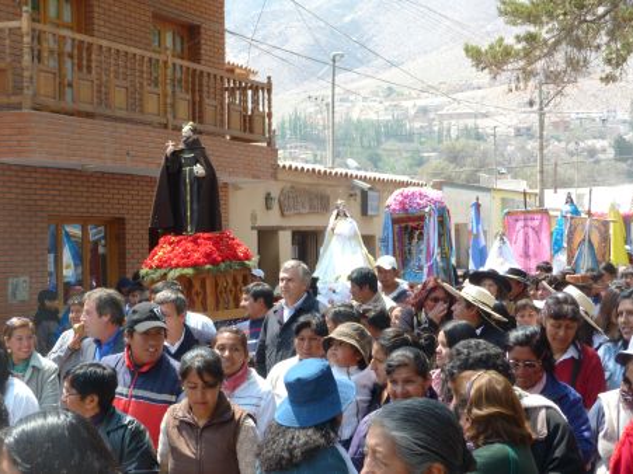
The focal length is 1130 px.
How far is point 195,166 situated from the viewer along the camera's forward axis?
36.7 feet

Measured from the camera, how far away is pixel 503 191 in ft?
133

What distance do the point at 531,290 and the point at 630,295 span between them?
533 centimetres

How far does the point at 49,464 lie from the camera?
2935mm

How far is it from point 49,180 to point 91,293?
8.23 metres

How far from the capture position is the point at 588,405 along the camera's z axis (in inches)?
265

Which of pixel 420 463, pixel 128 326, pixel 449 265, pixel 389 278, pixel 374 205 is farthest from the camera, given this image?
pixel 374 205

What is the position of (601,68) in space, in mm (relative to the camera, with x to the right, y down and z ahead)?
(3583, -2128, 14373)

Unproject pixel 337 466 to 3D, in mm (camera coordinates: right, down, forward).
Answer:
(80, 870, 4294)

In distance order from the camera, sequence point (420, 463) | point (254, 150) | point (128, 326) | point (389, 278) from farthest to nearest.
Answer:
point (254, 150), point (389, 278), point (128, 326), point (420, 463)

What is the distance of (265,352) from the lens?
8.71m

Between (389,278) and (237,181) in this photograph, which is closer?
(389,278)

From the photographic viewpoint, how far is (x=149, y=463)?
5180 millimetres

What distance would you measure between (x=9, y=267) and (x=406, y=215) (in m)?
5.27

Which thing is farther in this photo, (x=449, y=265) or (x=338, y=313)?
(x=449, y=265)

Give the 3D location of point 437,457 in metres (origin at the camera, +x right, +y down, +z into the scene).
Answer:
(0.36, 0.66, 3.37)

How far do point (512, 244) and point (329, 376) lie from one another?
17.0 m

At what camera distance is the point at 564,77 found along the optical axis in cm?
1407

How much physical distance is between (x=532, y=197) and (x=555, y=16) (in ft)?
108

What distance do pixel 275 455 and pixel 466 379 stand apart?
93 centimetres

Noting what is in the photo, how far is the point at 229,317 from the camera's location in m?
10.8

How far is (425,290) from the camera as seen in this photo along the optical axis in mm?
9176

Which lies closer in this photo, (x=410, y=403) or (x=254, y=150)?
(x=410, y=403)
